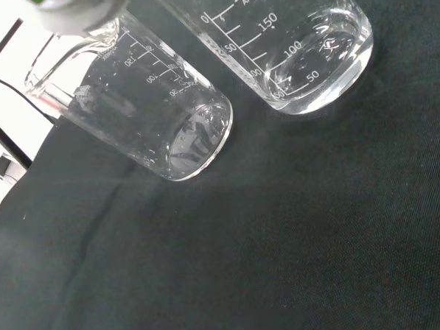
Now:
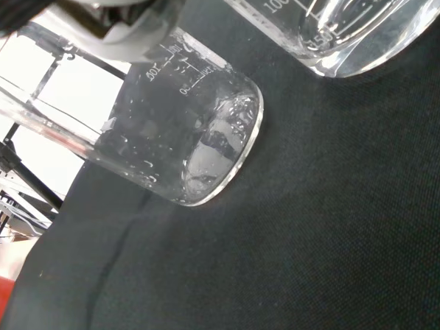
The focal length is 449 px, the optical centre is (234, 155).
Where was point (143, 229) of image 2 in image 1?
[131, 192]
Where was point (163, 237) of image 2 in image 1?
[150, 200]
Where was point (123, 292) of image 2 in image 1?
[117, 237]
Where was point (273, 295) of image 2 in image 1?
[233, 244]
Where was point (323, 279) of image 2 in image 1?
[264, 237]
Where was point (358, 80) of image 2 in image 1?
[297, 118]
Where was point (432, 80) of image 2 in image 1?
[336, 132]
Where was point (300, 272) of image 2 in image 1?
[251, 232]
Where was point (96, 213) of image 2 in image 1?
[80, 172]
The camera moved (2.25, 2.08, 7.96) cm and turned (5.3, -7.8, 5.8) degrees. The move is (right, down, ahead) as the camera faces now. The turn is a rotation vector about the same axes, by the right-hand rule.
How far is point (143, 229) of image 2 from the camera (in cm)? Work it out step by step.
Match in image 1: (131, 192)
Lens distortion: small
Corrected for the turn = (131, 192) rotated by (-5.3, 7.8, -5.8) degrees = (199, 240)
Shift in x = 199 - 143 = 56 px
Pixels from centre = 199 - 234 = -35 px
Depth = (focal length * move right - pixels from centre * move ahead) / shift = (449 * 2.25 - (-35) * 7.96) / 56 = (1010.25 - (-278.6)) / 56 = 1288.85 / 56 = 23.0 cm
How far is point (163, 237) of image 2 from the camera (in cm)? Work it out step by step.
Match in image 1: (150, 200)
Lens distortion: small
Corrected for the turn = (150, 200) rotated by (-5.3, 7.8, -5.8) degrees = (218, 247)
Shift in x = 218 - 163 = 55 px
Pixels from centre = 218 - 234 = -16 px
Depth = (focal length * move right - pixels from centre * move ahead) / shift = (449 * 2.25 - (-16) * 7.96) / 55 = (1010.25 - (-127.36)) / 55 = 1137.61 / 55 = 20.7 cm
